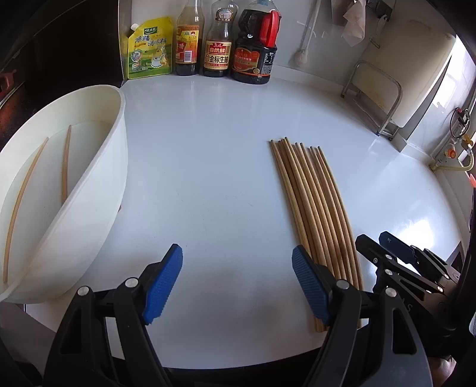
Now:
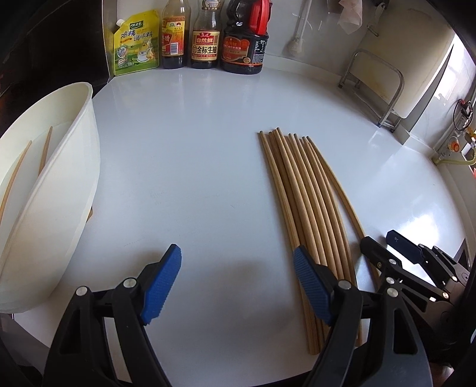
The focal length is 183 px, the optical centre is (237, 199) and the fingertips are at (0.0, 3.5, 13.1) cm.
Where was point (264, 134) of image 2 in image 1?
[274, 143]
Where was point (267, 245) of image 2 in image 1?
[281, 242]
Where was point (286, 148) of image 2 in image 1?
[294, 156]
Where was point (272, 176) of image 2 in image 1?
[283, 182]
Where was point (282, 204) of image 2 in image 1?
[292, 208]
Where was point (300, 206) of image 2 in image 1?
[308, 210]
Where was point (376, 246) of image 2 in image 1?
[372, 243]
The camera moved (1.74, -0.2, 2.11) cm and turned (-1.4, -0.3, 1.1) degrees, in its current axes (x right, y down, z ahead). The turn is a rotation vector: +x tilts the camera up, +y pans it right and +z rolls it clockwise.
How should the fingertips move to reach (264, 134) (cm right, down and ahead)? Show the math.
In image 1: (274, 143)
Lens distortion: too large to triangulate
Depth by eye ≈ 21.9 cm
Right of the camera ≈ 3.4 cm
Down from the camera ≈ -8.3 cm
Offset = (right, down, depth) − fingertips = (3.4, -8.3, 21.9) − (0.0, 3.5, 13.1) = (3.4, -11.8, 8.8) cm
Would the fingertips close on that exact spot? no
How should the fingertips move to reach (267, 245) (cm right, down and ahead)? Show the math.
In image 1: (281, 242)
Lens distortion: small
Without the rotation = (281, 242) rotated by (1.4, 0.3, -1.1) degrees = (283, 237)
Shift in x = 283 − 267 = 16 px
Pixels from centre = 283 − 237 = 46 px
Depth = (focal length × move right − pixels from centre × move ahead) / shift = (183 × 1.74 − 46 × 2.11) / 16 = (318.42 − 97.06) / 16 = 221.36 / 16 = 13.8 cm
Right of the camera = (x − centre x) × depth / focal length = (267 − 237) × 13.8 / 183 = 2.3 cm
Down from the camera = (y − centre y) × depth / focal length = (245 − 199) × 13.8 / 183 = 3.5 cm
Offset = (right, down, depth) − fingertips = (2.3, 3.5, 13.8) − (0.0, 3.5, 13.1) = (2.3, 0.0, 0.7) cm
Would the fingertips close on that exact spot? maybe
